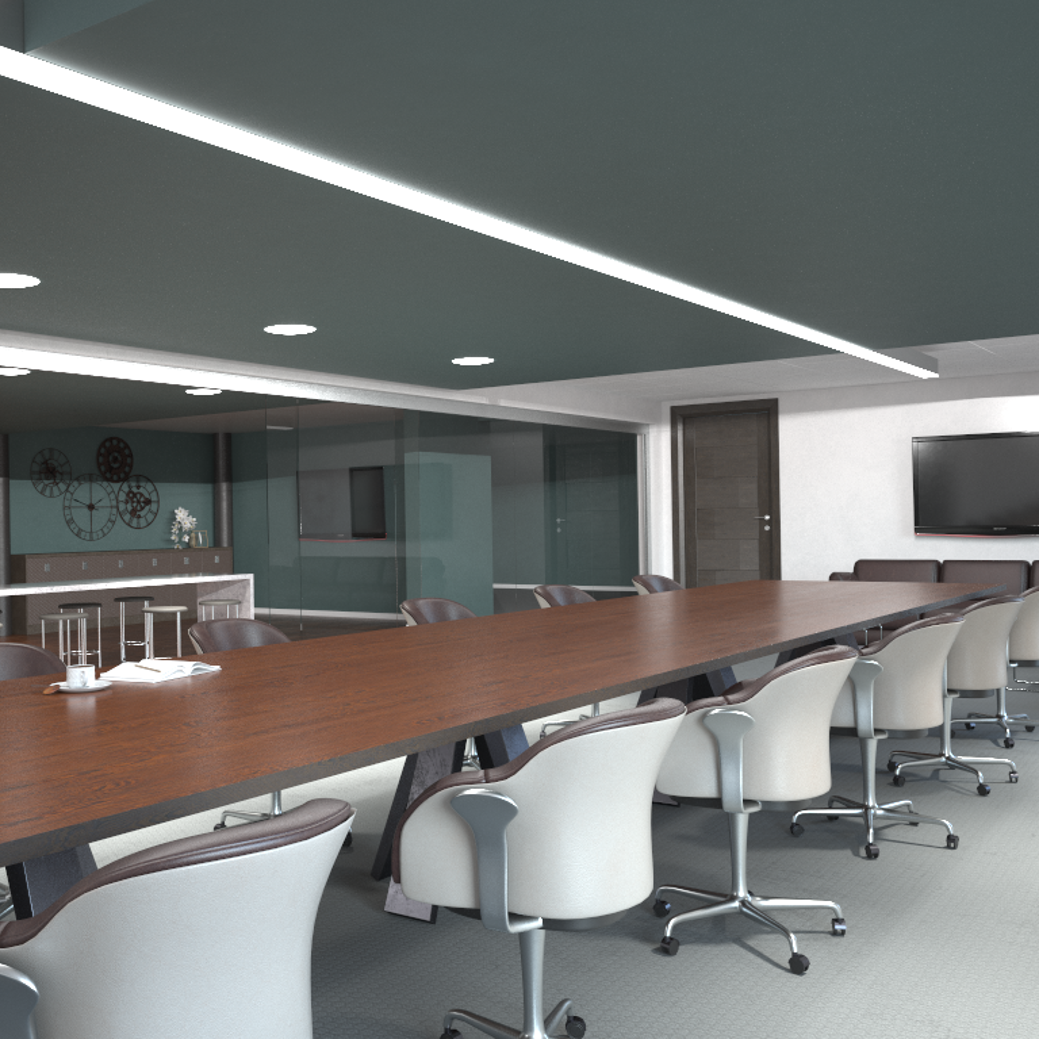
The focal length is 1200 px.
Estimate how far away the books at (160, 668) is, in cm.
313.8
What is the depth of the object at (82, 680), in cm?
287.5
